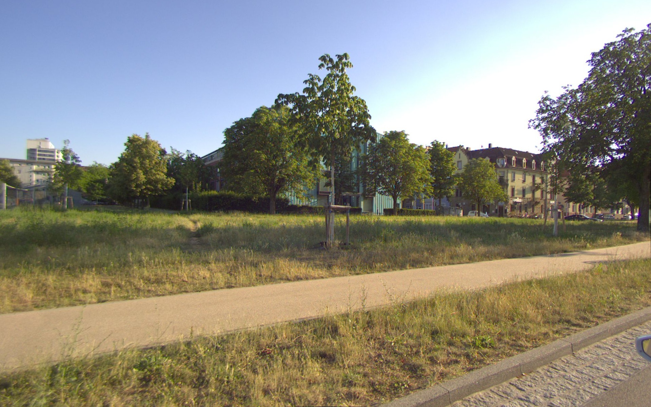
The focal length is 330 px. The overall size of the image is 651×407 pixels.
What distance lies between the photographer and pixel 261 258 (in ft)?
25.3

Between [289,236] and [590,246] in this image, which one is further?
[590,246]

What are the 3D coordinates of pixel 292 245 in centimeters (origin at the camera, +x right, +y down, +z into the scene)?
(-98, 104, 929)

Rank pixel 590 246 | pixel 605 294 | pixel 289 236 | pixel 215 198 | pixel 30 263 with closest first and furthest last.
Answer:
pixel 605 294 < pixel 30 263 < pixel 289 236 < pixel 590 246 < pixel 215 198

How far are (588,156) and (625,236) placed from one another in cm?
621

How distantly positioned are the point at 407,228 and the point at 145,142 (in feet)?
117

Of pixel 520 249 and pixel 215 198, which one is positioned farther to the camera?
pixel 215 198

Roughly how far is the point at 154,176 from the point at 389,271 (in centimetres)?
4021

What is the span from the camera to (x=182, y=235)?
11.9 m

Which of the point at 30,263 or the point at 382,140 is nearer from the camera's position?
the point at 30,263

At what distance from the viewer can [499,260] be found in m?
8.98

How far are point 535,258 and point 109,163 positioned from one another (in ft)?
254

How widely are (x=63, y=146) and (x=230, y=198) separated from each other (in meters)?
15.9

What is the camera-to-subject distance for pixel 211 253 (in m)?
8.09

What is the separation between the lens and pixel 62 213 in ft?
67.4

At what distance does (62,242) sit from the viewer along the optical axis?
8.29 meters

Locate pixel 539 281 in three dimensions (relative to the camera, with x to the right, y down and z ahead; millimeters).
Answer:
(4096, 1402, 6458)

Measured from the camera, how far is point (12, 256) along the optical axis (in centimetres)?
689

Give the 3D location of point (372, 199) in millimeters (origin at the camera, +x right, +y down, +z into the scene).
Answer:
(7870, -1072, 59051)

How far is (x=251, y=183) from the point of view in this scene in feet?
108

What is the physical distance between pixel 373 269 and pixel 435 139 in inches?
1736

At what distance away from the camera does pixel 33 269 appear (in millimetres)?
5815

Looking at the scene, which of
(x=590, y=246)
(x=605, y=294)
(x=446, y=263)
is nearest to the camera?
(x=605, y=294)
